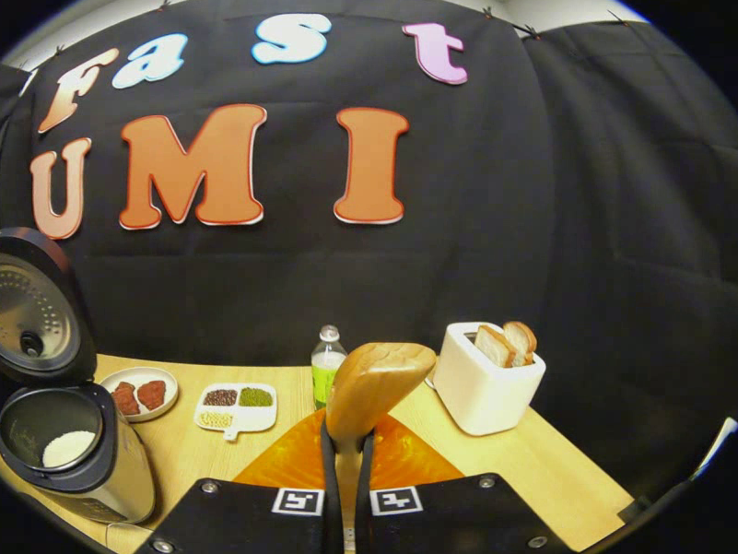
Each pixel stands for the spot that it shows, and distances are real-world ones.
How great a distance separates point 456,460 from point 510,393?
0.492 ft

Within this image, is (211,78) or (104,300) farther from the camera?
(104,300)

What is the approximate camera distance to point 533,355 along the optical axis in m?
0.418

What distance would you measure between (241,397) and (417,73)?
0.953 meters

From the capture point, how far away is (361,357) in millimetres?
96

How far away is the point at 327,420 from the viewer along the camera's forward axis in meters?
0.105

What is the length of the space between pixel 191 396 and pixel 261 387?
159 millimetres

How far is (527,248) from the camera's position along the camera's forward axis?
0.743 meters

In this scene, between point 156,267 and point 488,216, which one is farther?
point 488,216

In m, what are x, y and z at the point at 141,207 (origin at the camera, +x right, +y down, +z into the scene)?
(-0.522, -0.185, 0.518)

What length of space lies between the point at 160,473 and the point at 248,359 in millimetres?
412

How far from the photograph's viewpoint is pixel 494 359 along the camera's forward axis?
16.88 inches

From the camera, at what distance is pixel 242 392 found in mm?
528

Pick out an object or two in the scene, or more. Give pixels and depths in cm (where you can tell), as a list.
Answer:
- rice cooker [69, 454]
- white box-shaped holder [483, 385]: 40.1 cm
- green bottle [328, 371]
- wooden spoon [378, 385]: 9.1 cm
- plate [139, 393]: 44.0 cm

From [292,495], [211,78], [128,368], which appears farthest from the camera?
[128,368]

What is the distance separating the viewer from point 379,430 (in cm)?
11.2

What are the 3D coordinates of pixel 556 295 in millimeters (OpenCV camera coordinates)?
(548, 59, 737)

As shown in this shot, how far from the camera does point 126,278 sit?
0.554m
